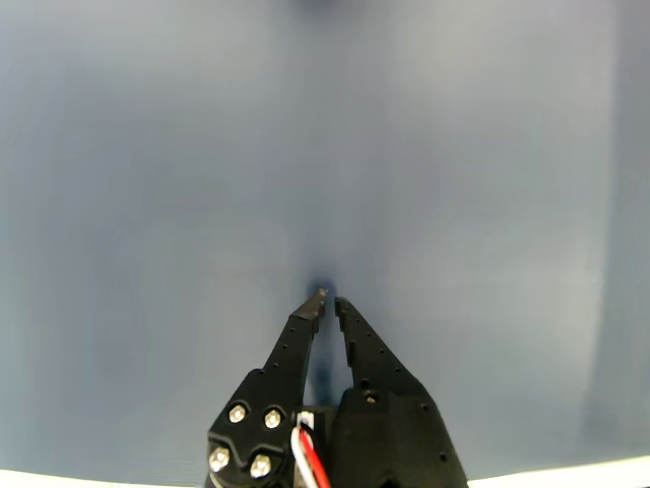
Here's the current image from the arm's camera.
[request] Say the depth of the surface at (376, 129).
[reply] 144 mm
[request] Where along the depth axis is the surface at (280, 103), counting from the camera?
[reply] 144 mm
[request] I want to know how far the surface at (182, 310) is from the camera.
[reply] 151 mm
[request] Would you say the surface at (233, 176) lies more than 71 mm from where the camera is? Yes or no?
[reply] yes
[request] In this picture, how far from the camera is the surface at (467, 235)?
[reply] 147 mm
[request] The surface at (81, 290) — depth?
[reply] 151 mm
